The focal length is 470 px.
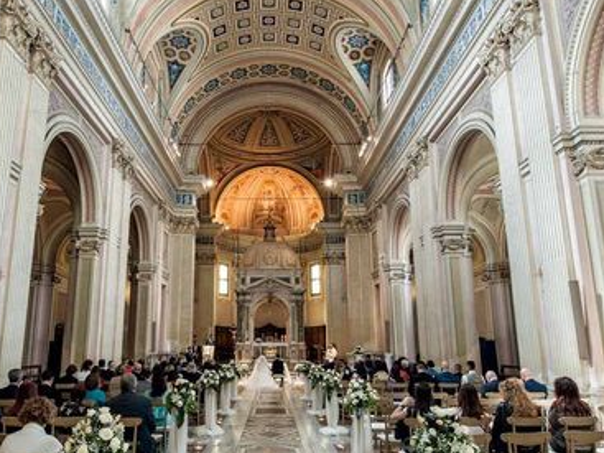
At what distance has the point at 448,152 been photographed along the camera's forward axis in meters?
11.9

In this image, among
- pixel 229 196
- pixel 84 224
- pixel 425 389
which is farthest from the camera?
pixel 229 196

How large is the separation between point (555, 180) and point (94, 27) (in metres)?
9.85

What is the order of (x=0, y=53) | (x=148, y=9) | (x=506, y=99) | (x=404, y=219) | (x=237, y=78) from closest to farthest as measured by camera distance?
(x=0, y=53) → (x=506, y=99) → (x=148, y=9) → (x=404, y=219) → (x=237, y=78)

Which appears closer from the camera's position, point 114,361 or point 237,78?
point 114,361

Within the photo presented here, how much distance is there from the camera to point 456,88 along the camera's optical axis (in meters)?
11.1

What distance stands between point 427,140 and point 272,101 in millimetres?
11824

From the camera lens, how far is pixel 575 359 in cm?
671

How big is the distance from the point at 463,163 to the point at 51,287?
17.4 metres

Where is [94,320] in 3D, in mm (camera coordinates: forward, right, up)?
(11162, -5197, -2347)

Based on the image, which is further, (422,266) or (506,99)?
(422,266)

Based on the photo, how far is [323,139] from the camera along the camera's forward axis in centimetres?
2732

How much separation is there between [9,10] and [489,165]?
41.2 ft

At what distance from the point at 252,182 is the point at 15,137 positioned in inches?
980

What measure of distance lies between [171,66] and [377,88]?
8.23 meters

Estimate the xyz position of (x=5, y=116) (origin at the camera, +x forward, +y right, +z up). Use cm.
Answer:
(722, -477, 176)

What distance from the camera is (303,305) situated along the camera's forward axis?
27747 mm

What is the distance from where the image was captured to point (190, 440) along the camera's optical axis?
25.8 feet

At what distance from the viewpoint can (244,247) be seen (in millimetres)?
30910

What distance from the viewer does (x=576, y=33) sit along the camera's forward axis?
282 inches

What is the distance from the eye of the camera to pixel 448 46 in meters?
11.4

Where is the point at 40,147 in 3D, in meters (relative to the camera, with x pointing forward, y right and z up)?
(8.39, -4.88, 1.46)

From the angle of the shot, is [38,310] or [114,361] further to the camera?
[38,310]
